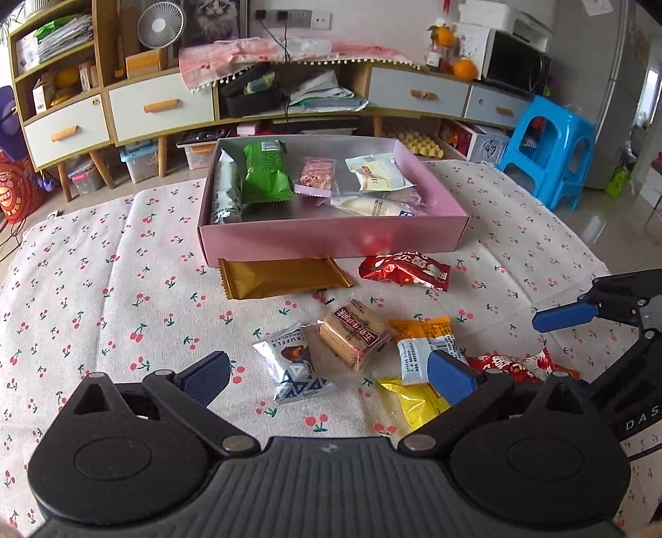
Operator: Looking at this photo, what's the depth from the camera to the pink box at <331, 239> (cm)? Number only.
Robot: 26.4
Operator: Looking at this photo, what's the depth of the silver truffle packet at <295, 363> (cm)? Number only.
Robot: 18.7
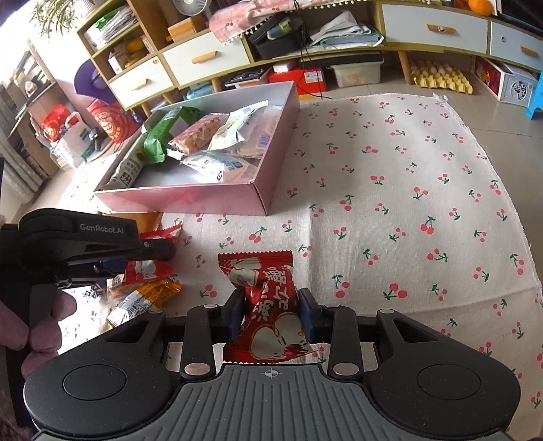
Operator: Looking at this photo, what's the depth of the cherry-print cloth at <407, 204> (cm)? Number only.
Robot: 20.0
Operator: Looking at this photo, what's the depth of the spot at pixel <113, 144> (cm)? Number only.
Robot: 137.6
